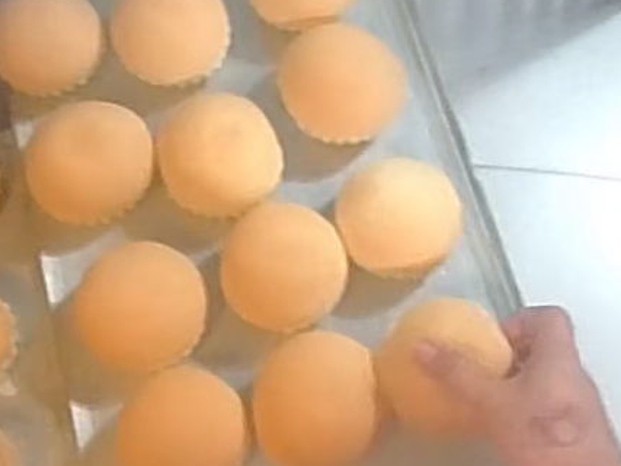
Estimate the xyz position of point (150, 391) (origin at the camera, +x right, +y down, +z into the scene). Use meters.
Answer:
(-0.112, 0.110, 0.669)

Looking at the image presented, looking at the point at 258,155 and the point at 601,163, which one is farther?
the point at 601,163

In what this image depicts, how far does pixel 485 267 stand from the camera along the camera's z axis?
2.387ft

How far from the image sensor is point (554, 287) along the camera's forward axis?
156.4cm

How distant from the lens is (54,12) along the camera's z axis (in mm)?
741

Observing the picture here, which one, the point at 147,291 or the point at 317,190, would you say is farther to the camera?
the point at 317,190

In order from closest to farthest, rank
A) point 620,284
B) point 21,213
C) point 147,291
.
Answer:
point 147,291 → point 21,213 → point 620,284

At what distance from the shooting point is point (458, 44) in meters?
1.66

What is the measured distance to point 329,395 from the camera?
0.64 meters

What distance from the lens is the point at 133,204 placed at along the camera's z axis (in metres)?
0.72

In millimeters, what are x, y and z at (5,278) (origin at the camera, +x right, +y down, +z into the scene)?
(-236, 35, 734)

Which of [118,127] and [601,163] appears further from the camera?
[601,163]

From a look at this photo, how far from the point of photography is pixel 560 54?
165.5 cm

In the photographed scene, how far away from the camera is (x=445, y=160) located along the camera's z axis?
763 millimetres

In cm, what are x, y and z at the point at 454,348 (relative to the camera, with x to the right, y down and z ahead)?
(9.4, 7.6, 64.0)

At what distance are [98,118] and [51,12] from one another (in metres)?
0.12

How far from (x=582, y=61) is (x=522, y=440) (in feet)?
3.96

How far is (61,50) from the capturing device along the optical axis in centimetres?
74.4

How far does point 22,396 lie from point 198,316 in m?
0.14

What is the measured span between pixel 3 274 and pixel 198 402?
0.20m

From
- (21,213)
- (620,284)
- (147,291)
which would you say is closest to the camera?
(147,291)

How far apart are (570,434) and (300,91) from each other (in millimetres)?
325
